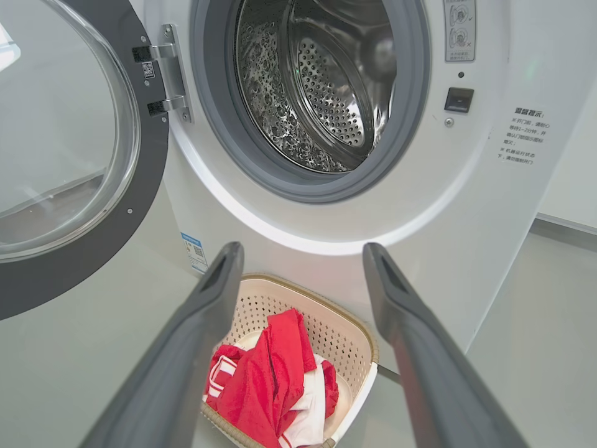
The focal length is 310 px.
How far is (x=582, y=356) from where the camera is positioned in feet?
1.807

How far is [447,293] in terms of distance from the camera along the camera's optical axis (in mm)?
362

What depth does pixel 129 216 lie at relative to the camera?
435 mm

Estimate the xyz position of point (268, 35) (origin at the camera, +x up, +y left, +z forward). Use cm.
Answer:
(38.3, 6.3, 61.4)

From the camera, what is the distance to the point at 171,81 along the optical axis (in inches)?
16.76

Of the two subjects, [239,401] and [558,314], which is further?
[558,314]

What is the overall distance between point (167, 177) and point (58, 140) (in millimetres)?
216

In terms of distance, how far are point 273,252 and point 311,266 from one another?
70 mm

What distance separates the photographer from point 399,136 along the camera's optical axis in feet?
1.027

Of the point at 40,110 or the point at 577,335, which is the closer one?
the point at 40,110

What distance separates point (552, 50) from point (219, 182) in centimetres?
43.7

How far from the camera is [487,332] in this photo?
1.946 ft

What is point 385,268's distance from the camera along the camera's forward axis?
9.0 centimetres

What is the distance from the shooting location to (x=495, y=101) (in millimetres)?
249

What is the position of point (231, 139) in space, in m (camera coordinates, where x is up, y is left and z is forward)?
(0.125, 0.102, 0.454)

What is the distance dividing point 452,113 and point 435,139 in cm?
2.8

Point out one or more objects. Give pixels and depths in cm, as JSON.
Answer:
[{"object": "steel drum", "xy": [323, 94], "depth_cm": 70.2}]

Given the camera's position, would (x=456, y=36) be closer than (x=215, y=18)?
Yes
